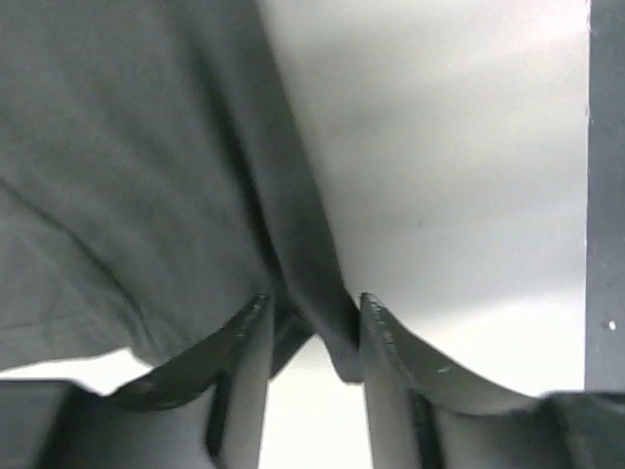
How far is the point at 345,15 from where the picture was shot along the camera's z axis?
0.113m

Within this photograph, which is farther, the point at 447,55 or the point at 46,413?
the point at 447,55

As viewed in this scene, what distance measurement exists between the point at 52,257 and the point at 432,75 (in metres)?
0.150

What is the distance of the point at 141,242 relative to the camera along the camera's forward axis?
0.166 m

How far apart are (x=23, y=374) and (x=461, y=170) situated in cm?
23.0

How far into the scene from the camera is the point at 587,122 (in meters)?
0.125

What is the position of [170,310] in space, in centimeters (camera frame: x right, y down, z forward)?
(-5.9, 3.1, 18.4)

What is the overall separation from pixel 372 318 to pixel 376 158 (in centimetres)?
4.9

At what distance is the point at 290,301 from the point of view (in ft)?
0.559

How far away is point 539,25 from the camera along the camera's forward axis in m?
0.110

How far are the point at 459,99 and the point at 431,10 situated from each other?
0.025 meters

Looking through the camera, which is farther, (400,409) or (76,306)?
(76,306)

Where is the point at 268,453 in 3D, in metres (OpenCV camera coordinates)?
(-0.028, 0.138, 0.277)

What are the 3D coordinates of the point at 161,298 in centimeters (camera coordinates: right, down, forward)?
(-6.2, 2.6, 18.1)

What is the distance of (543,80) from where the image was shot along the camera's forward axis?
11.9 centimetres

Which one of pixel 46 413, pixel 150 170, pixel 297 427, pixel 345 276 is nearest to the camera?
pixel 46 413

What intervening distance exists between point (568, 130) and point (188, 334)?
158mm

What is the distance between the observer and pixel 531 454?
1.39 inches

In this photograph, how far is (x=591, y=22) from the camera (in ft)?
0.357

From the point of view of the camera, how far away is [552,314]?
0.576 feet

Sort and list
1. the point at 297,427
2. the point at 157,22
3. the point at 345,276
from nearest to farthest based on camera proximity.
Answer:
the point at 157,22, the point at 345,276, the point at 297,427

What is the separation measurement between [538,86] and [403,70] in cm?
3.6

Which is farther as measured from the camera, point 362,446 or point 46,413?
point 362,446
